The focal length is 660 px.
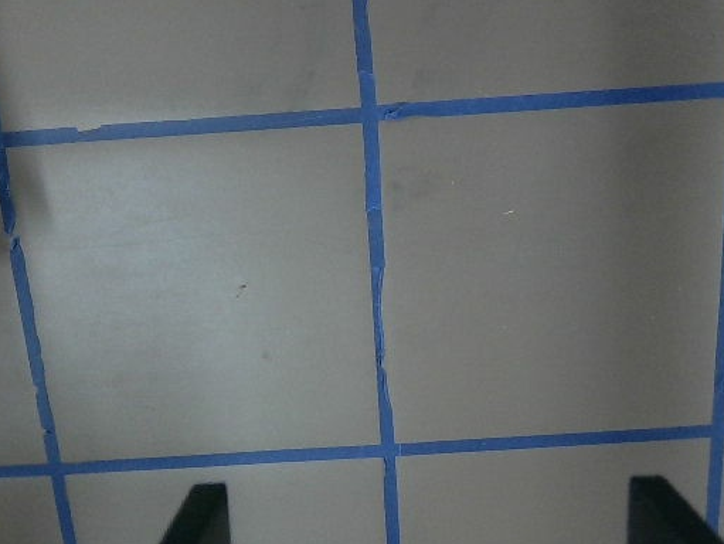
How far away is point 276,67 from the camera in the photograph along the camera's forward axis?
41.7 centimetres

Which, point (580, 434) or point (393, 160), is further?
point (580, 434)

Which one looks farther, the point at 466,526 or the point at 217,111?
the point at 466,526

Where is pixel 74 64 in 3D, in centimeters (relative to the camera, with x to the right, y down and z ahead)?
(-18.3, -13.2, 41.9)

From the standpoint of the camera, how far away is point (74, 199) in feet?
1.443

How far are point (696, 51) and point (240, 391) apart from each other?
37.9 cm

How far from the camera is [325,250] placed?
0.446 m

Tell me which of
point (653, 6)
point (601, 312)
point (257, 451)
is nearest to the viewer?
point (653, 6)

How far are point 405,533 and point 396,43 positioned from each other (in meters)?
0.352

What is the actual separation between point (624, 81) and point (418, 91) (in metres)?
0.131

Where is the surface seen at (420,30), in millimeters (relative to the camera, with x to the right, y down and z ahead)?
(36, -152, 410)

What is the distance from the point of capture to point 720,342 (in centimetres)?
45.6

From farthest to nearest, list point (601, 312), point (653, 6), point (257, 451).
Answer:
point (257, 451), point (601, 312), point (653, 6)

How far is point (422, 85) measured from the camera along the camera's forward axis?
418mm

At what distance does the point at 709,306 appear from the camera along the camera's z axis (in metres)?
0.450

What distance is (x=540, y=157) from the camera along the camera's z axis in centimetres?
42.8

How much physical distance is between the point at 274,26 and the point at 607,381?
1.084ft

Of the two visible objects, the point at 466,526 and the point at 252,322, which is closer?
the point at 252,322

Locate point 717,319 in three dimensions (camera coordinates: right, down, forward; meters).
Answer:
(0.247, 0.033, 0.452)

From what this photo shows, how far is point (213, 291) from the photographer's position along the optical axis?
1.490 feet

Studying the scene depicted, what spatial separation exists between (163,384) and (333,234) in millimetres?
163

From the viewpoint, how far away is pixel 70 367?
0.469m

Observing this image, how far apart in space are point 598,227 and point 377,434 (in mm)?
212
